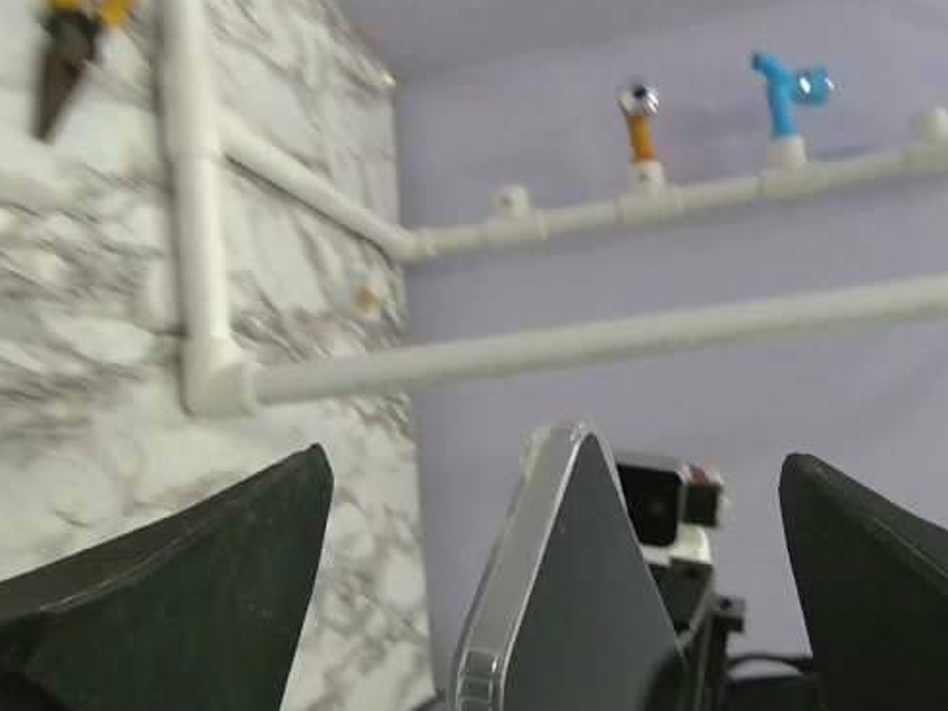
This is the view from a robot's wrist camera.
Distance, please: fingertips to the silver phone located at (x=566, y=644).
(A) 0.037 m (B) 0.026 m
A
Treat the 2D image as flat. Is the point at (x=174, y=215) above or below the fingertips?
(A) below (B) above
B
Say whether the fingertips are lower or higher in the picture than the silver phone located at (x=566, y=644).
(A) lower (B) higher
B
